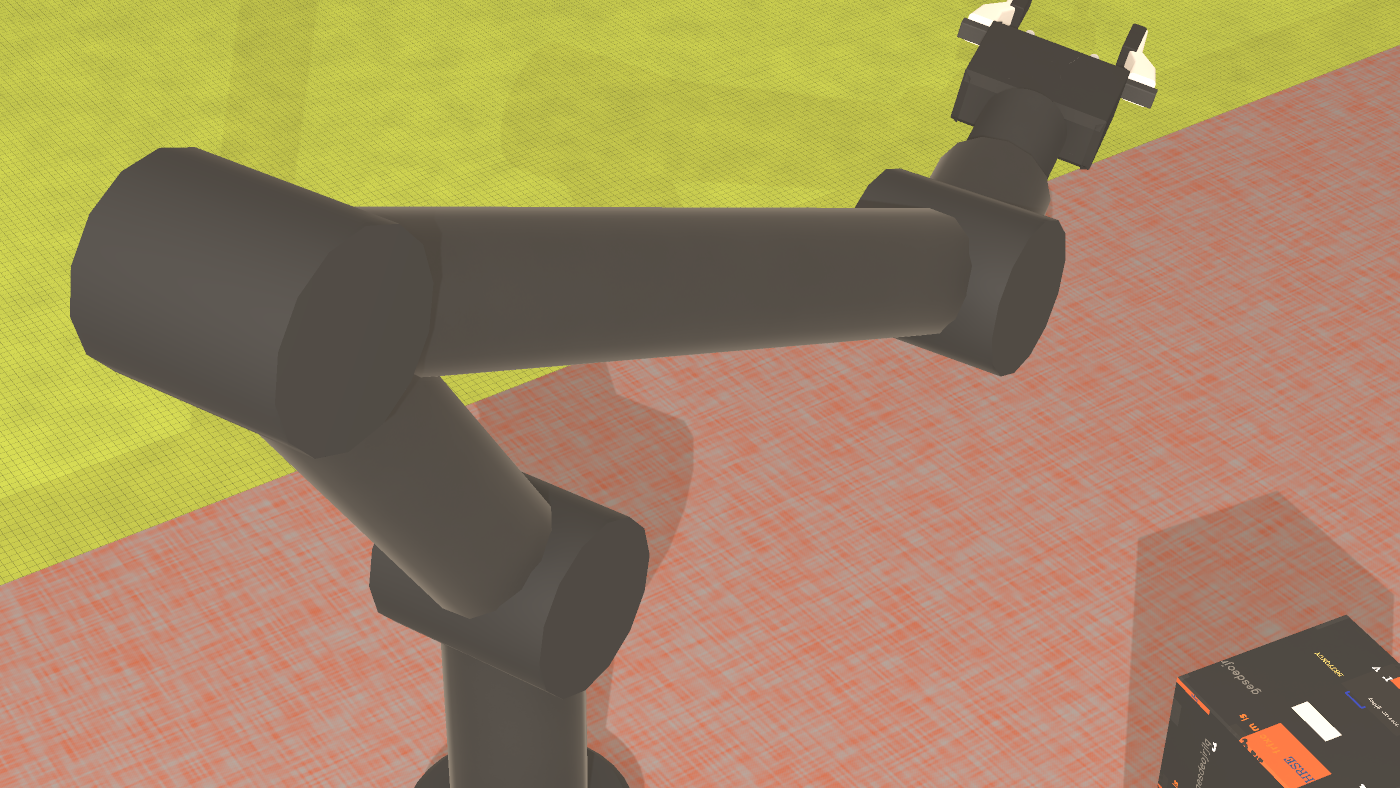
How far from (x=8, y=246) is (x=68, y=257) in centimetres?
8.2

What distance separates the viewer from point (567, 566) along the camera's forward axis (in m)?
0.858

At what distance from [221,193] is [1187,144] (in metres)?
0.922

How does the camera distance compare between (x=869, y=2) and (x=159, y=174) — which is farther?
(x=869, y=2)

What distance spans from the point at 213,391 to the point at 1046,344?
0.712 metres

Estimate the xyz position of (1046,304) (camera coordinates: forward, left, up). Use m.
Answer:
(1.064, -0.154, 0.040)

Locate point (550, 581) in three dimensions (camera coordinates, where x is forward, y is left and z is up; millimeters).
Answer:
(856, 54, -67)

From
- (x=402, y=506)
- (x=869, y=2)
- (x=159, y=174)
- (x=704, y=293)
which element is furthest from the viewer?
(x=869, y=2)

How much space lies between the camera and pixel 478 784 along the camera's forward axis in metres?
0.937

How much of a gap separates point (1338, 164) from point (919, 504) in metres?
0.443

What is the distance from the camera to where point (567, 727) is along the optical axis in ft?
3.044

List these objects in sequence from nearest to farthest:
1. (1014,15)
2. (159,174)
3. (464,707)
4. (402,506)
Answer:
(159,174) → (402,506) → (464,707) → (1014,15)

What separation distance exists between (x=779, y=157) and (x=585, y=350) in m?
2.360

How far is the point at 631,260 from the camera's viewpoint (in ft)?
2.691

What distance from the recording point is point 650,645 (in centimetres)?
111.1

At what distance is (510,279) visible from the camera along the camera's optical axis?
764 millimetres

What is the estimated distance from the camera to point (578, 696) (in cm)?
92.7

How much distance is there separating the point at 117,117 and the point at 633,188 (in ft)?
2.344

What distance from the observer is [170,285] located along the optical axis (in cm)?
67.9

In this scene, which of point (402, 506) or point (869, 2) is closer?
point (402, 506)

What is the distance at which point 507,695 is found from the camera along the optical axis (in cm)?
90.4

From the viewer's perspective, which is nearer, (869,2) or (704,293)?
(704,293)

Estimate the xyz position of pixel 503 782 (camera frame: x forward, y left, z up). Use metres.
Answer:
(0.931, 0.077, -0.151)
